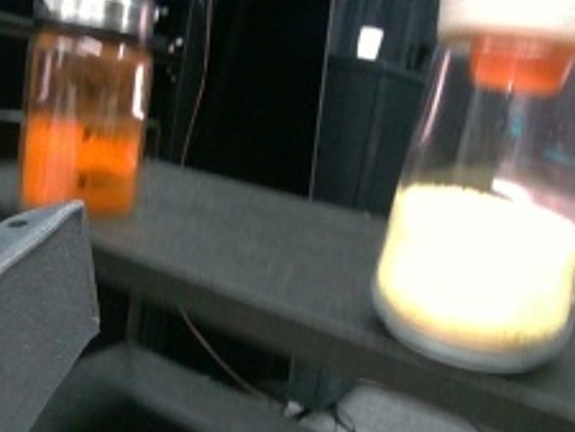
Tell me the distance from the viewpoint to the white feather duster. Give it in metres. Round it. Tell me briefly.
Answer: I can't spot any white feather duster.
Where in the image do you see the metal lid, and how far from the camera (in metres)?
Answer: column 93, row 6, 0.2 m
Depth of the spot at pixel column 405, row 106 from the viewer? Give it in metres. Round it. Answer in a sentence.
Answer: The camera is 2.0 m from the spot at pixel column 405, row 106.
